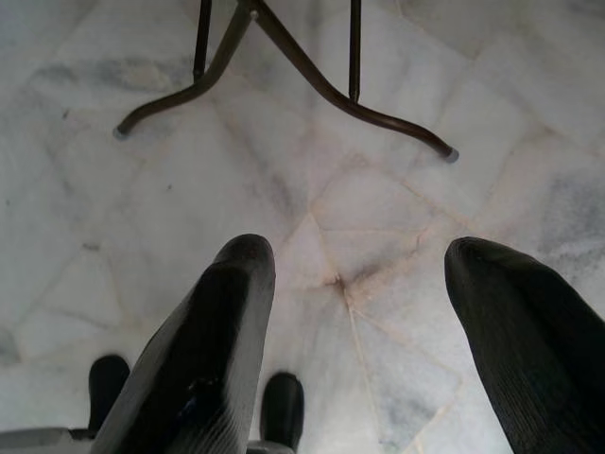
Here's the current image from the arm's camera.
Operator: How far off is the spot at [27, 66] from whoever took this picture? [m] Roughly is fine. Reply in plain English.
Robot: The camera sees the spot at [27, 66] at a depth of 0.83 m.
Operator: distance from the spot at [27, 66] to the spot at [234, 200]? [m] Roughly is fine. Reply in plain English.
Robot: The vector from the spot at [27, 66] to the spot at [234, 200] has a length of 0.58 m.
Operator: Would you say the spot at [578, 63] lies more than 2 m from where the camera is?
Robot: Nope.
